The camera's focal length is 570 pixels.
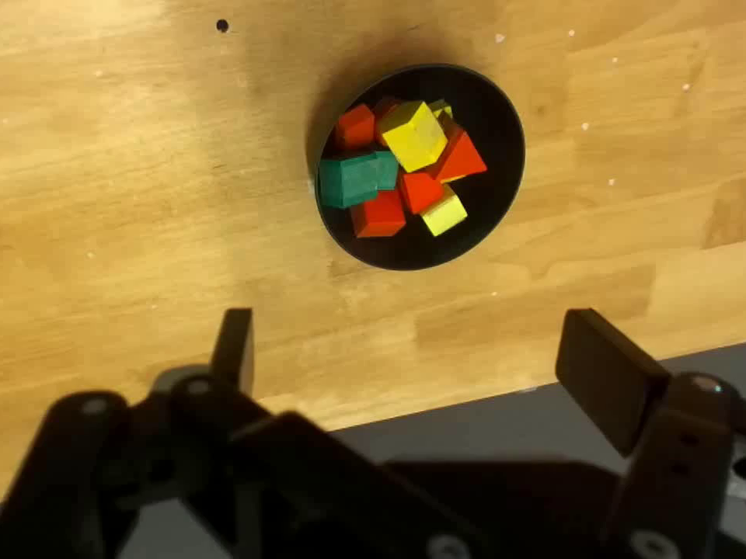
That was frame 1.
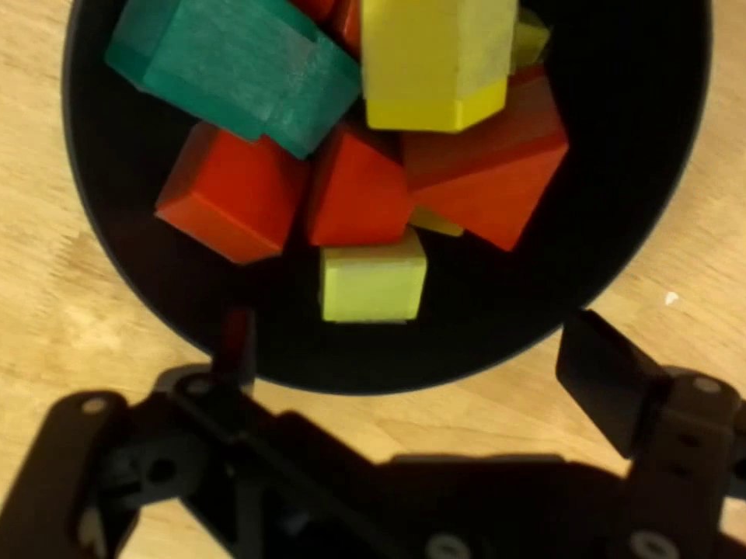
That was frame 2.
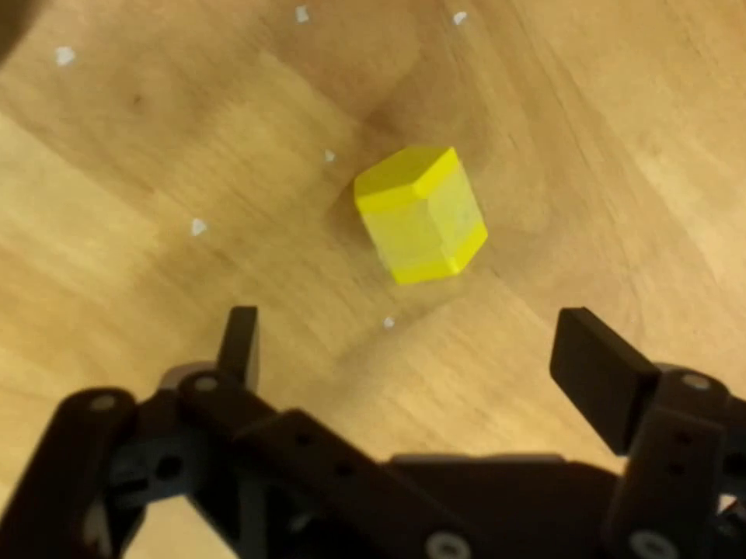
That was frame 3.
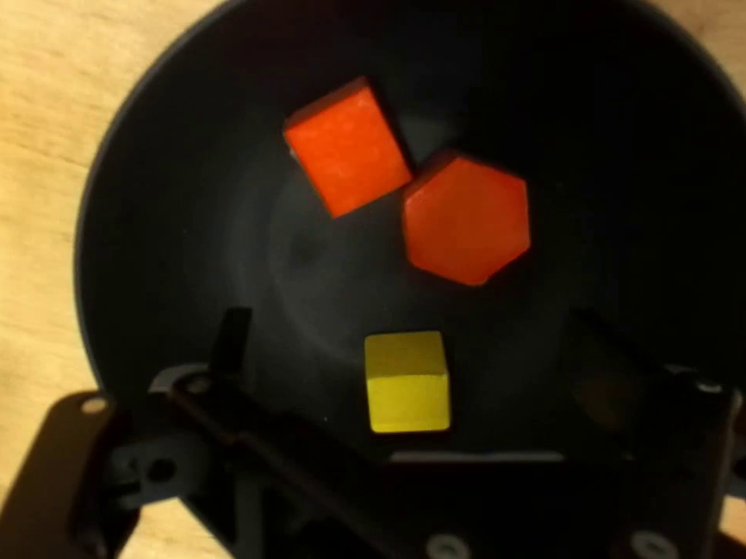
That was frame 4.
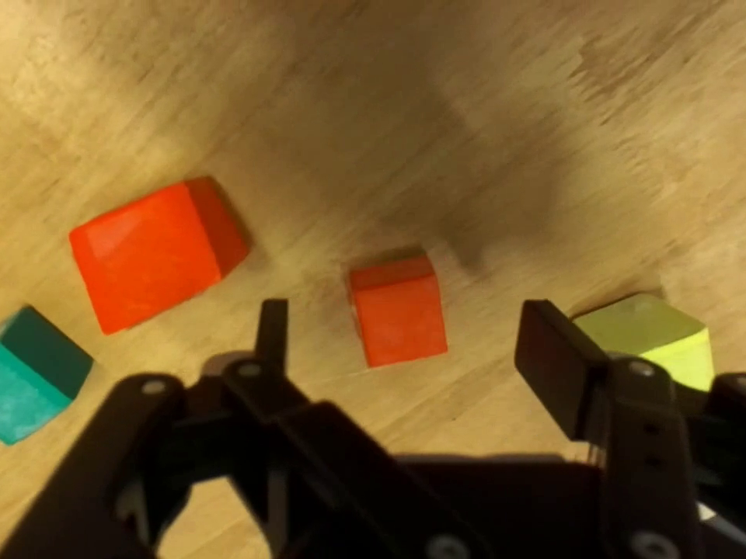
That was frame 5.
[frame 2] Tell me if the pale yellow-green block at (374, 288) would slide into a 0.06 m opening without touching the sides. Yes.
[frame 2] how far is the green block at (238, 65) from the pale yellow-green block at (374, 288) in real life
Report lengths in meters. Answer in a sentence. A string stretched from the pale yellow-green block at (374, 288) to the green block at (238, 65) would measure 0.082 m.
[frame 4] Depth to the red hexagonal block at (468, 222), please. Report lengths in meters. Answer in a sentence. Looking through the camera, the red hexagonal block at (468, 222) is about 0.171 m away.
